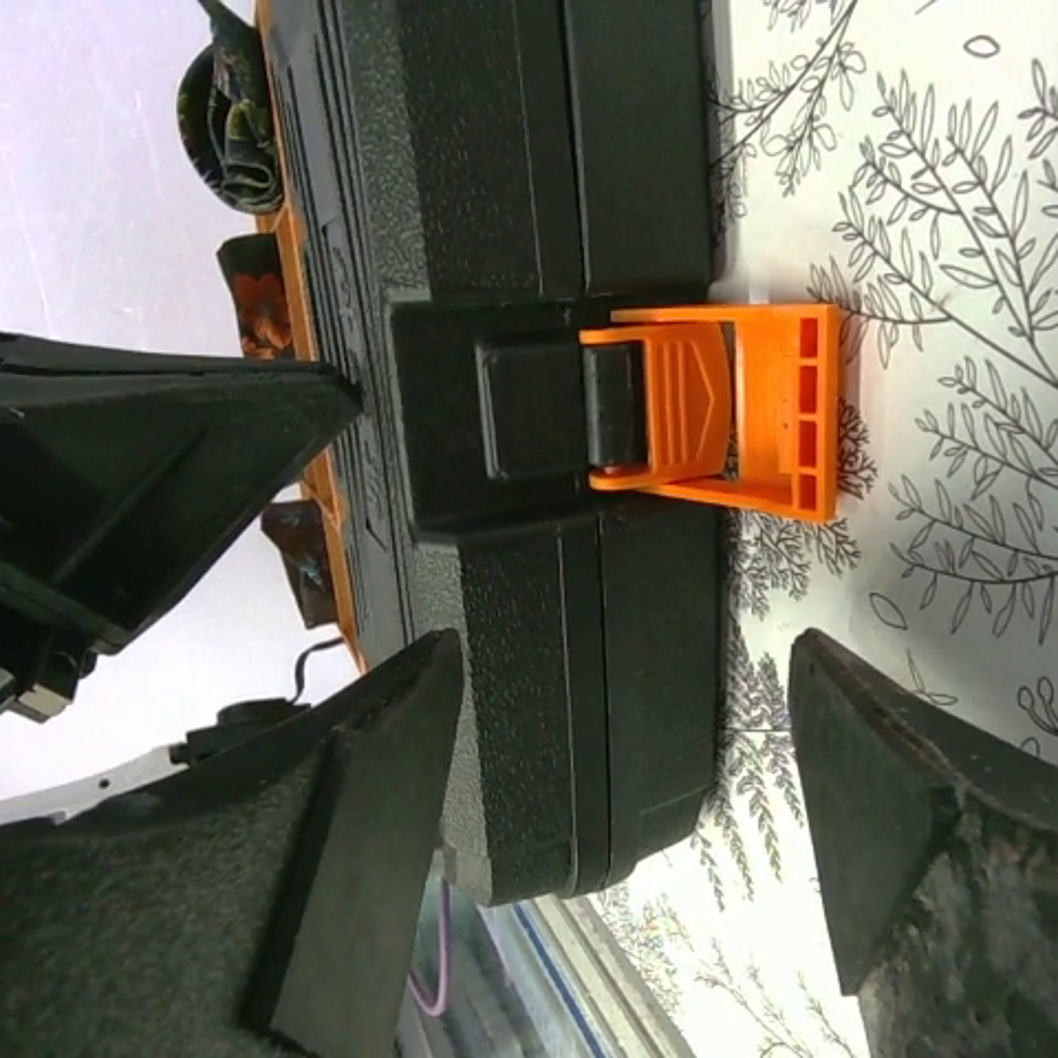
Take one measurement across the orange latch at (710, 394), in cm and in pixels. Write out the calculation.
Real span: about 3.6 cm
Opposite edges: (710, 305), (710, 501)
Span in the image = 501 - 305 = 196 px
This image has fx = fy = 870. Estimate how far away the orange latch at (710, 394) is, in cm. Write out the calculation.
Distance from the camera = focal length * real span / span in the image = 870 * 3.6 / 196 = 16.0 cm
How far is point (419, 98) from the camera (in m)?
0.142
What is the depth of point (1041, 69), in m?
0.104
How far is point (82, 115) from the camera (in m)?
0.661
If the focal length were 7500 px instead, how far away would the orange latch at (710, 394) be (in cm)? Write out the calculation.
Distance from the camera = focal length * real span / span in the image = 7500 * 3.6 / 196 = 137.8 cm
